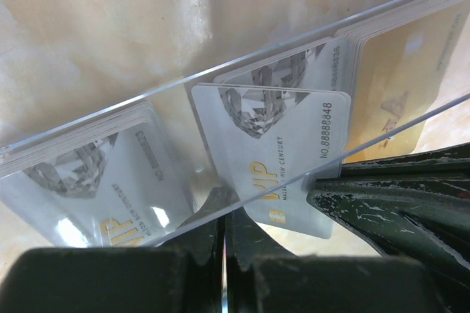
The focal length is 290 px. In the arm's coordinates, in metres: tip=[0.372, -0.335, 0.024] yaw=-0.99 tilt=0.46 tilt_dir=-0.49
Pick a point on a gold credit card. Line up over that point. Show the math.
Gold credit card: at (407, 53)
Spot straight below the gripper: (218, 188)
Offset right in the image ≈ 0.075 m
Offset up in the image ≈ 0.069 m
Image right, in the arm's axes = (cos(yaw), sin(yaw)) = (cos(-0.99), sin(-0.99)) = (0.549, -0.836)
Image up, in the arm's axes = (-sin(yaw), cos(yaw)) = (0.836, 0.549)
Move = offset right · image right + offset up · image up = 0.075 · (0.549, -0.836) + 0.069 · (0.836, 0.549) = (0.099, -0.025) m
New position = tip + move = (0.372, -0.335) + (0.099, -0.025) = (0.471, -0.360) m
Distance to move = √(0.099² + (-0.025)²) = 0.102 m
Lined up already (within 0.02 m)? 0.102 ≥ 0.02, so no
